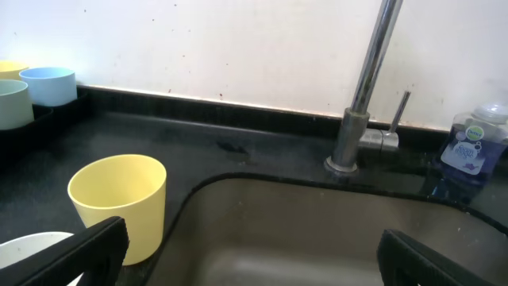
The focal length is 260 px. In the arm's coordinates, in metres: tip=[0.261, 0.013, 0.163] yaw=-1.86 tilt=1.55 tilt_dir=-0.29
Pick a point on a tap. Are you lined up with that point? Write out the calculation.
Tap: pixel (357, 137)
Where the gripper would land if lowered straight down: below the picture
Offset right in the picture ~ 0.158 m
Offset up in the picture ~ 0.279 m
Picture right, in the arm's axes = (cos(yaw), sin(yaw)) = (cos(-1.86), sin(-1.86)) = (-0.285, -0.958)
Picture up, in the arm's axes = (-sin(yaw), cos(yaw)) = (0.958, -0.285)
Move = offset right * picture right + offset up * picture up = 0.158 * (-0.285, -0.958) + 0.279 * (0.958, -0.285) = (0.222, -0.231) m
New position = tip + move = (0.261, 0.013) + (0.222, -0.231) = (0.483, -0.218) m
Distance to move = sqrt(0.222**2 + (-0.231)**2) = 0.320 m
Lined up (within 0.02 m)? 0.320 >= 0.02, so no
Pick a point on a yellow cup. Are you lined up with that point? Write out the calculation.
Yellow cup: pixel (117, 187)
Where the gripper would land if lowered straight down: below the picture
Offset right in the picture ~ -0.133 m
Offset up in the picture ~ 0.134 m
Picture right, in the arm's axes = (cos(yaw), sin(yaw)) = (cos(-1.86), sin(-1.86)) = (-0.285, -0.958)
Picture up, in the arm's axes = (-sin(yaw), cos(yaw)) = (0.958, -0.285)
Move = offset right * picture right + offset up * picture up = -0.133 * (-0.285, -0.958) + 0.134 * (0.958, -0.285) = (0.166, 0.089) m
New position = tip + move = (0.261, 0.013) + (0.166, 0.089) = (0.427, 0.102) m
Distance to move = sqrt(0.166**2 + 0.089**2) = 0.188 m
Lined up (within 0.02 m)? 0.188 >= 0.02, so no
